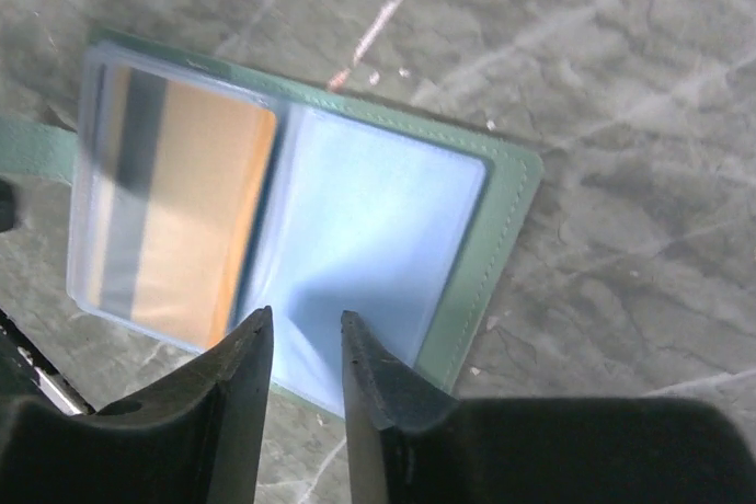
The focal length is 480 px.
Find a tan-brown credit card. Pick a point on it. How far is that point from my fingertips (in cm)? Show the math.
Where the fingertips would meet: pixel (304, 320), depth ≈ 14.9 cm
Tan-brown credit card: pixel (186, 142), depth ≈ 15.0 cm
Ahead = object depth - fingertip depth = 15.0 - 14.9 = 0.1 cm
Right of the fingertips ≈ -3.7 cm
Down from the fingertips ≈ -5.6 cm
Total distance = √(ahead² + right² + down²) = √(0.1² + (-3.7)² + (-5.6)²) = 6.7 cm
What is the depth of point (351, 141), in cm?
14.2
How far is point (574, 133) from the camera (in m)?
0.13
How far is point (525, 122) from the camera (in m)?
0.13
